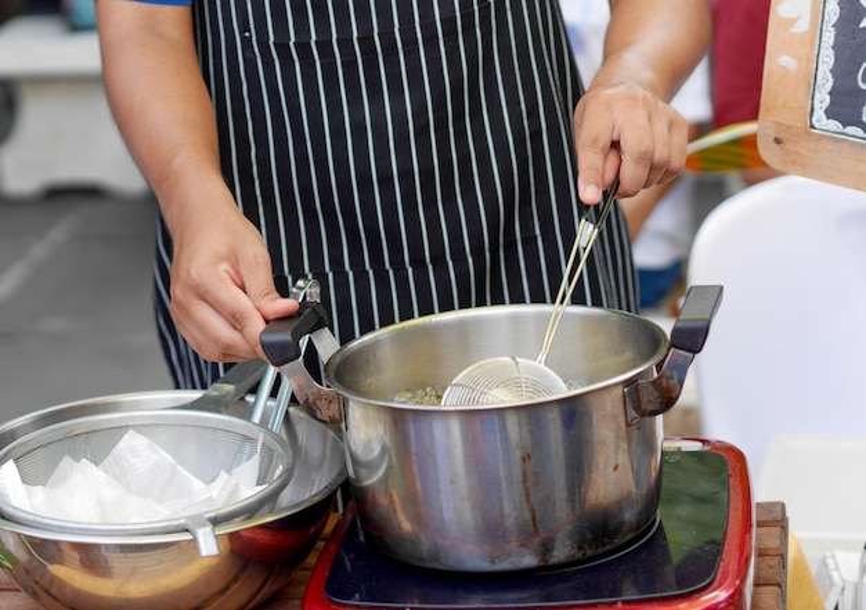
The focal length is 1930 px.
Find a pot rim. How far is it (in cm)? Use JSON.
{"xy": [493, 311], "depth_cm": 149.1}
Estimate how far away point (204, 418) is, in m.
1.502
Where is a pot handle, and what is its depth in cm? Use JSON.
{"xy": [677, 356], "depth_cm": 130.9}
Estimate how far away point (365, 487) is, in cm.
136.5
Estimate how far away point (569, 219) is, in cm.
186.1
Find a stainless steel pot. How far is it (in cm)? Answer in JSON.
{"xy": [500, 448], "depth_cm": 128.4}
